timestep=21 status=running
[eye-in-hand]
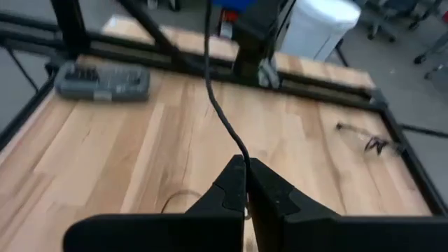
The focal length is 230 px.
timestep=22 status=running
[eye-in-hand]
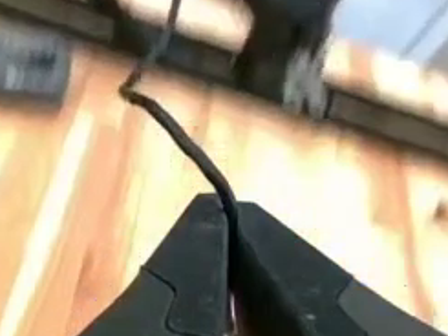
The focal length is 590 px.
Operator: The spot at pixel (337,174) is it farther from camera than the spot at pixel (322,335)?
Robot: Yes
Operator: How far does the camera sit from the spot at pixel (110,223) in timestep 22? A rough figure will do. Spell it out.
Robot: Forty-nine centimetres
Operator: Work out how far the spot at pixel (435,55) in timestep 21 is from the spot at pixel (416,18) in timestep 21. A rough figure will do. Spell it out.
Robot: Ninety-one centimetres
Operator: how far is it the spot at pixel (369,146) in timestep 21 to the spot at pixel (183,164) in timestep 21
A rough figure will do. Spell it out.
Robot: Thirty-eight centimetres
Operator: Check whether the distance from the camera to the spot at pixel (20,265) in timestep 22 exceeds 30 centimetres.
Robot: Yes
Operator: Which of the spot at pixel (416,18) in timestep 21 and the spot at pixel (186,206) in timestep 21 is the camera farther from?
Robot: The spot at pixel (416,18) in timestep 21
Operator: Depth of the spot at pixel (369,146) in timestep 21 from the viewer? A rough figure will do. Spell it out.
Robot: Forty-seven centimetres
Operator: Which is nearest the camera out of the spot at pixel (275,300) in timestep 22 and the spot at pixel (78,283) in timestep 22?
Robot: The spot at pixel (275,300) in timestep 22
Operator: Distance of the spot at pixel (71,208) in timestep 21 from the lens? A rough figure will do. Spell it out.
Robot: Twenty-nine centimetres
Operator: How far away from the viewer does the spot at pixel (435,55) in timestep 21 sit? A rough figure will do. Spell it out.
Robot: Two hundred seventy-one centimetres
